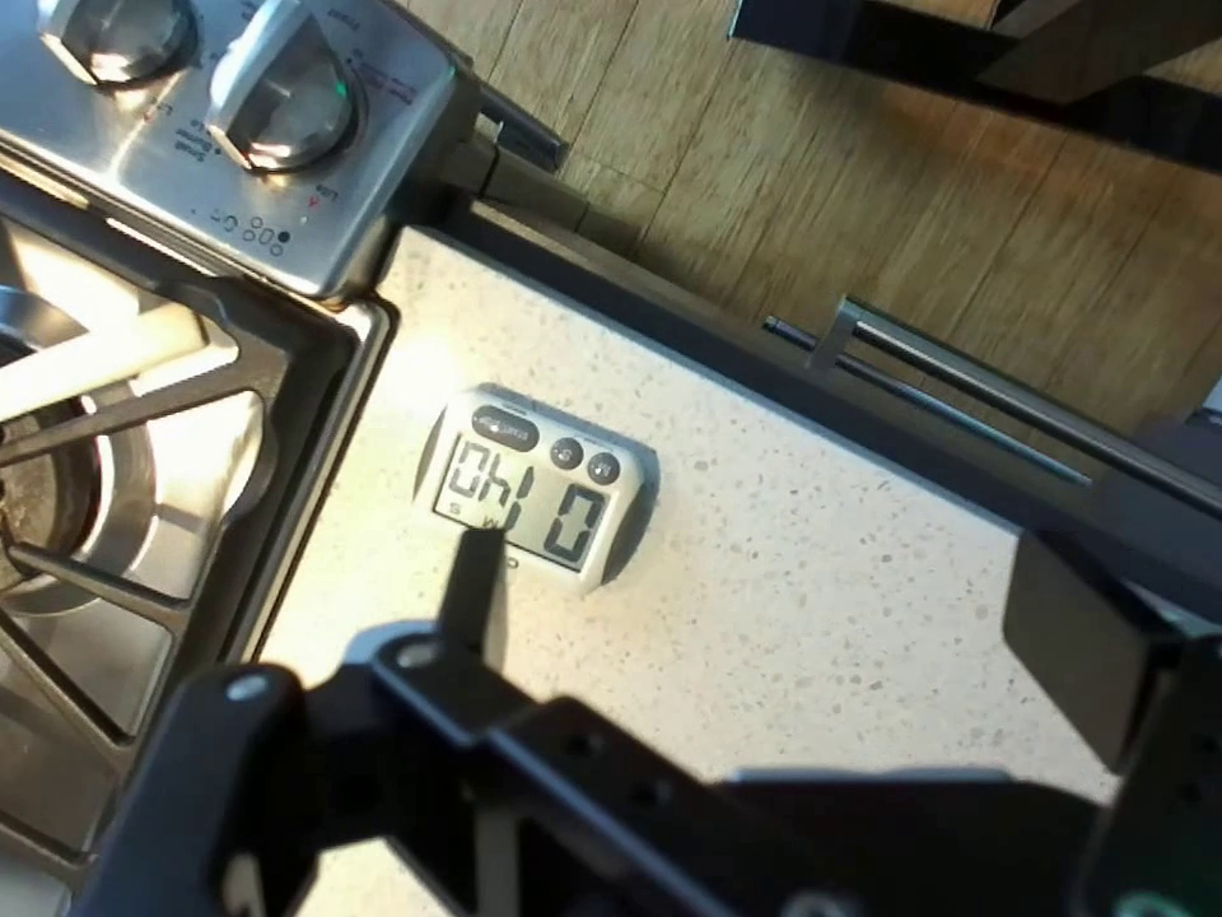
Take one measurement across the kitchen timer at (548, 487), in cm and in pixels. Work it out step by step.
Actual span ≈ 8.1 cm
Edges: (432, 431), (627, 525)
Span in the image = √((627 - 432)² + (525 - 431)²) = 216 px
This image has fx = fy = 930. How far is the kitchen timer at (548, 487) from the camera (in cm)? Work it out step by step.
Depth = focal length × actual span / span in the image = 930 × 8.1 / 216 = 34.9 cm
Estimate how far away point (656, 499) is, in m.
0.360
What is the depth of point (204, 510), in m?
0.422
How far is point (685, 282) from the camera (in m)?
1.141
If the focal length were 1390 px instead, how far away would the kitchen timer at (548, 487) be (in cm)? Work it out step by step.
Depth = focal length × actual span / span in the image = 1390 × 8.1 / 216 = 52.1 cm
